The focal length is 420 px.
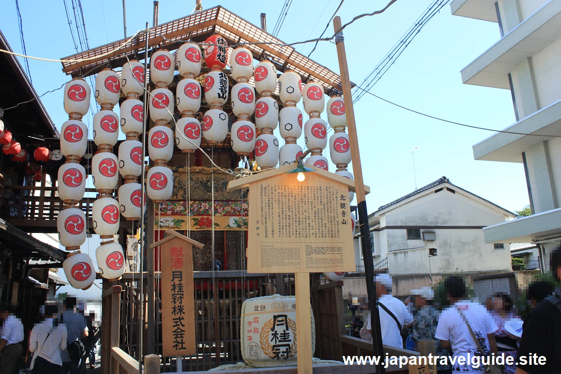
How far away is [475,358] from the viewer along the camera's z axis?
4445mm

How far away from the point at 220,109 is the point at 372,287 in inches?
241

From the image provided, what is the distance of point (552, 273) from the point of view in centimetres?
288

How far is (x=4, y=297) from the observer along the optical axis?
10766 millimetres

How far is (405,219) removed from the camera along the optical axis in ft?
80.4

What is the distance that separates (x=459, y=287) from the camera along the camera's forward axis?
4.95 meters

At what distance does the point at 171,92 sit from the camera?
9484 mm

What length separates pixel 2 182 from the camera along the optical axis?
10.9 metres

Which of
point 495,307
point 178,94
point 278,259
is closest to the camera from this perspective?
point 278,259

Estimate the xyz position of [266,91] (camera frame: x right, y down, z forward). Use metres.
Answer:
(-0.34, -2.25, 9.90)

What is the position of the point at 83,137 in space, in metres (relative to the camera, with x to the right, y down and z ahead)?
(-4.24, -1.08, 9.02)

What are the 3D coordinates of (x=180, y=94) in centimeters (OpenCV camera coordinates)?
(-220, -204, 921)

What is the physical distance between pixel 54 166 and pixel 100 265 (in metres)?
5.89

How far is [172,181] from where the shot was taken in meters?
9.16

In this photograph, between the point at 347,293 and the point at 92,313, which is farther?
the point at 347,293

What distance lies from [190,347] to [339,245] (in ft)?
7.97

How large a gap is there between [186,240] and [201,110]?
22.3 feet

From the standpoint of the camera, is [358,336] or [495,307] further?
[358,336]

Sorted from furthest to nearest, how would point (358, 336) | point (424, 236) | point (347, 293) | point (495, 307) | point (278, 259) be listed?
1. point (424, 236)
2. point (347, 293)
3. point (358, 336)
4. point (495, 307)
5. point (278, 259)

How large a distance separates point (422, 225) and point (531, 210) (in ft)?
30.9

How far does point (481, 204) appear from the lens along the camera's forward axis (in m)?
25.9

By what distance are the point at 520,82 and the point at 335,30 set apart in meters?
12.8

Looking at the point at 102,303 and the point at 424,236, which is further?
the point at 424,236
